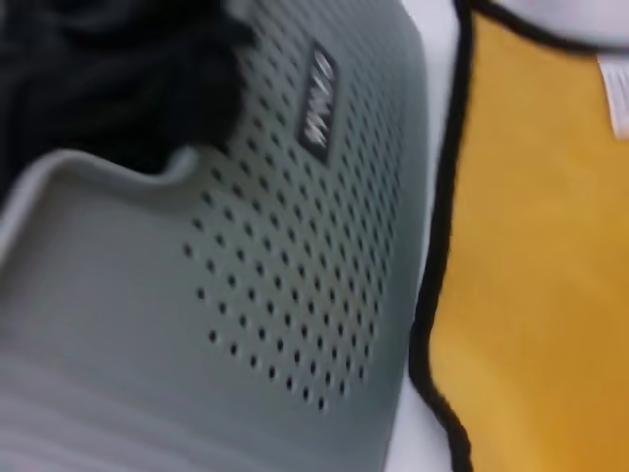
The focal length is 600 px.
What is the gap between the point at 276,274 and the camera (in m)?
0.220

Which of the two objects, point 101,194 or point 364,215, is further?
point 364,215

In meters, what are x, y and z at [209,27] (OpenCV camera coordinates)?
(-0.032, -0.069, 0.196)

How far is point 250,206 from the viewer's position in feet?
0.699

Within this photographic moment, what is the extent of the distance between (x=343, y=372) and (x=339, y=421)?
1.9cm

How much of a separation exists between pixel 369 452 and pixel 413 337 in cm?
6.3

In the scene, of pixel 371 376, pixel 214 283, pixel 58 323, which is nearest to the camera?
pixel 58 323

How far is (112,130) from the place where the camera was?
0.172 meters

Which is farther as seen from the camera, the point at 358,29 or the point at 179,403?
the point at 358,29

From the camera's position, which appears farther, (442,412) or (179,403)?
(442,412)

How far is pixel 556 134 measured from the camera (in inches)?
12.47

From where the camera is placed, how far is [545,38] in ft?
1.138

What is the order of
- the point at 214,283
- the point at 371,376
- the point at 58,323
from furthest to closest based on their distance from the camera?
the point at 371,376, the point at 214,283, the point at 58,323

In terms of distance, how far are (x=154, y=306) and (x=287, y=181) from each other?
78mm

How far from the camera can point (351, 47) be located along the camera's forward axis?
0.935 feet

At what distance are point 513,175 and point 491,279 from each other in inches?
2.37

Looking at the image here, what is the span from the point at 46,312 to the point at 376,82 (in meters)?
0.203

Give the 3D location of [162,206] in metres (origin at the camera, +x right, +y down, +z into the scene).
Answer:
(-0.044, -0.010, 0.182)

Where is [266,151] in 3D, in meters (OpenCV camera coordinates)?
(-0.015, -0.032, 0.223)

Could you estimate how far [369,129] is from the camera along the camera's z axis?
0.285 meters

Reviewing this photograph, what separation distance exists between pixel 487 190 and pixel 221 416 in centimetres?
19.2

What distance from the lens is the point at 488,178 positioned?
0.319 metres

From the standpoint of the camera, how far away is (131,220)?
0.173m
